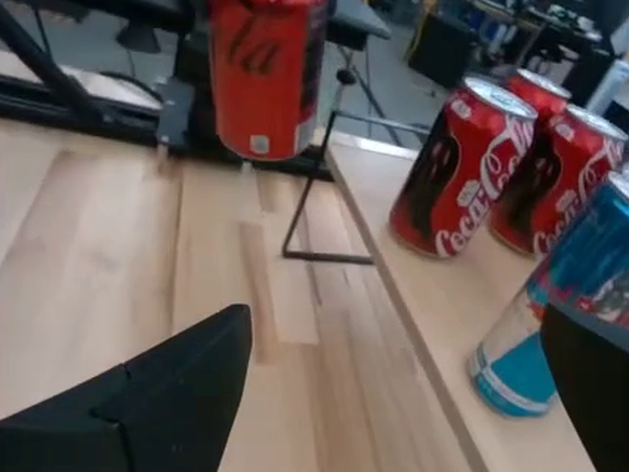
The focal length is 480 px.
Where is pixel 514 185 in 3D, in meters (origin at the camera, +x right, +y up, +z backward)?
(0.175, 0.044, -0.406)

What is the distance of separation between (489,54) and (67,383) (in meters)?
5.16

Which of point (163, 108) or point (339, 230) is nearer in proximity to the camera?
point (339, 230)

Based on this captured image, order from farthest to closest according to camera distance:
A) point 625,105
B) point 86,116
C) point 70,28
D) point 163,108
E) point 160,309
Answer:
point 625,105, point 70,28, point 163,108, point 86,116, point 160,309

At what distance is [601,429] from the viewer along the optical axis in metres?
0.08

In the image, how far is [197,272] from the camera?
1.592ft

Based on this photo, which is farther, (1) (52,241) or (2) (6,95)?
(2) (6,95)

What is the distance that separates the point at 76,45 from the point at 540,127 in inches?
107.18

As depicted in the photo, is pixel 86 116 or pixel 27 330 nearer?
pixel 27 330

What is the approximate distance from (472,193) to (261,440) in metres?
0.24

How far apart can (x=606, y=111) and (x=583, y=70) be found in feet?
1.65

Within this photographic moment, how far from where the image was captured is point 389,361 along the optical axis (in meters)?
0.47

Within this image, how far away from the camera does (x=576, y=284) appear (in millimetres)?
212

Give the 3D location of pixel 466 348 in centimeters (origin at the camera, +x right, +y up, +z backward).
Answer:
(9.6, -7.1, -29.4)

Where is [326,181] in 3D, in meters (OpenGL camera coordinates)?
(0.019, 0.081, -0.716)

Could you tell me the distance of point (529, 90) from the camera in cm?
41.1

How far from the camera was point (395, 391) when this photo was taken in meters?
0.44

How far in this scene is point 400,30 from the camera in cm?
548.3

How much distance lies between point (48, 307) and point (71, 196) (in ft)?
0.51

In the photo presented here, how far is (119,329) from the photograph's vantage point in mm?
407

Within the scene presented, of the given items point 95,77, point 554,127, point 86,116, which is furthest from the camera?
point 95,77

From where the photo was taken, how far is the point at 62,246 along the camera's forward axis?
0.46 m

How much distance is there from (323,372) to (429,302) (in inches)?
6.11
